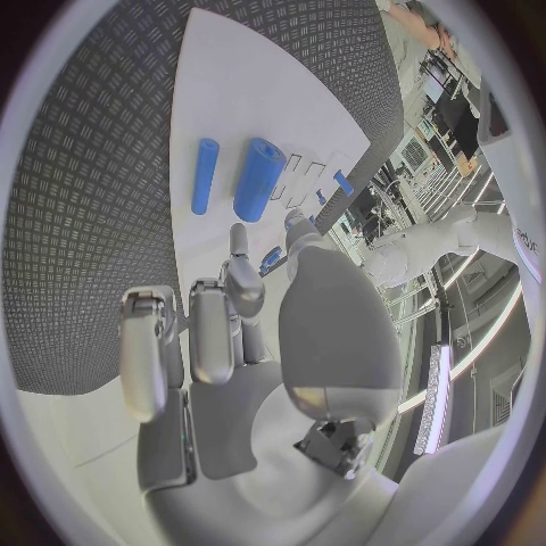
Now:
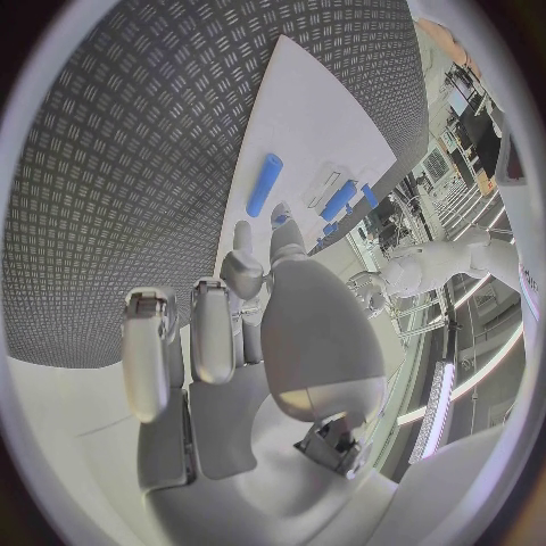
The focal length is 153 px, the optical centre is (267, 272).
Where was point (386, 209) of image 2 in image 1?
[367, 202]
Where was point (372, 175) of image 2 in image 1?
[344, 161]
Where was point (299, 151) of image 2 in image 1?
[245, 134]
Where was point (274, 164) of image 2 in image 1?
[209, 148]
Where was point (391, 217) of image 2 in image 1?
[373, 209]
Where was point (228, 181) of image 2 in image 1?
[167, 178]
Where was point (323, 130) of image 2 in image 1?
[271, 106]
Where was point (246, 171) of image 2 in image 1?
[183, 163]
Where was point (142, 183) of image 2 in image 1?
[78, 193]
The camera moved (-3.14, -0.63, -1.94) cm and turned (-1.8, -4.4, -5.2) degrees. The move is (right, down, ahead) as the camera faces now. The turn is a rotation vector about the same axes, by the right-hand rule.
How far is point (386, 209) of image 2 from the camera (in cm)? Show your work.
Match in image 1: (367, 202)
Lens distortion: too large to triangulate
Depth ≈ 145.1 cm
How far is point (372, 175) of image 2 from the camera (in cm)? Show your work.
Match in image 1: (344, 161)
Lens distortion: too large to triangulate
Depth ≈ 25.6 cm
